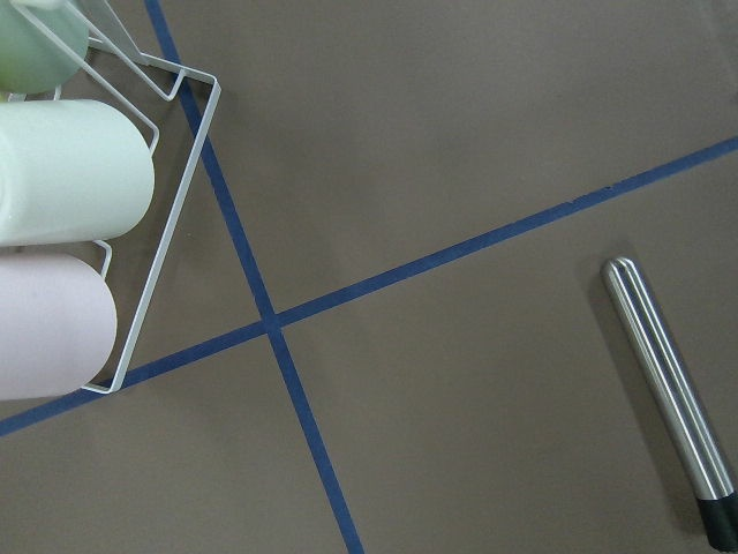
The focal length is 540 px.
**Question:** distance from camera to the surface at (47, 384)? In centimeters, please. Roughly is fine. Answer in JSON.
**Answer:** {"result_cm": 26}

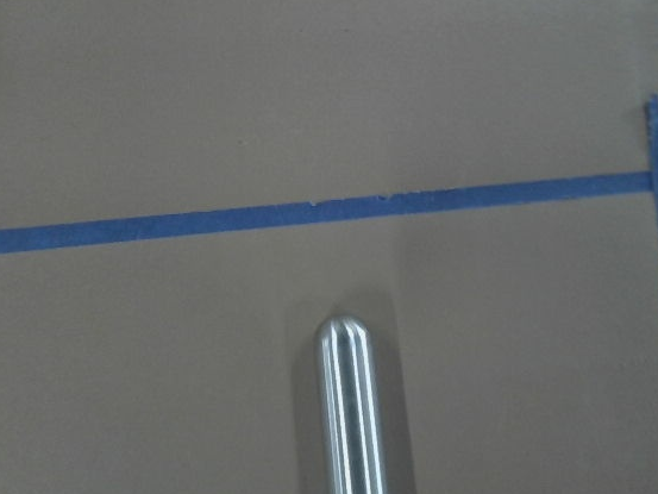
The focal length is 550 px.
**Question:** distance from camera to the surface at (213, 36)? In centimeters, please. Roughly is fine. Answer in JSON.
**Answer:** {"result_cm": 25}

